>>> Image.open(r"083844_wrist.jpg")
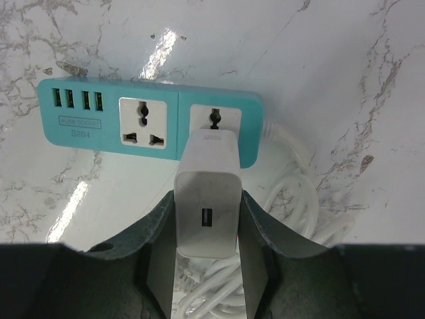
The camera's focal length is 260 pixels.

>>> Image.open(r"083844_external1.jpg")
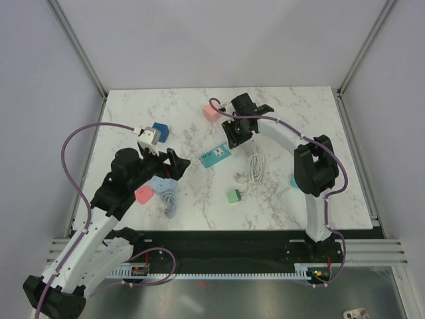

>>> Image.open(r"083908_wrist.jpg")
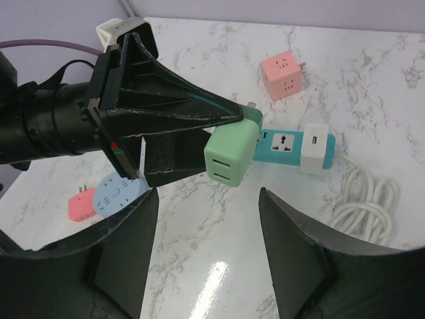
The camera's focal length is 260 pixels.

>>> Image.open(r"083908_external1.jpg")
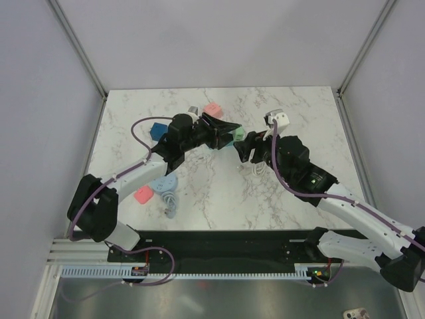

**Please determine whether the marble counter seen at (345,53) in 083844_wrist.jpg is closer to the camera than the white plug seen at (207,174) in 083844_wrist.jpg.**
no

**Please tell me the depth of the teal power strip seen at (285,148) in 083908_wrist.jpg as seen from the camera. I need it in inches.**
Looks like 16.8 inches.

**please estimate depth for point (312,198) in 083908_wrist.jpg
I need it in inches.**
I'd estimate 16.0 inches.

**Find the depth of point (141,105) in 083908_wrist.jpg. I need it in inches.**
Its depth is about 6.9 inches.

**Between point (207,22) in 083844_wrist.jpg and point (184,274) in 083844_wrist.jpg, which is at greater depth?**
point (184,274) in 083844_wrist.jpg

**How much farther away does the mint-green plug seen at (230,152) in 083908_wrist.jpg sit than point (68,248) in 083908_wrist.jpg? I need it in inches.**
Something like 3.5 inches.

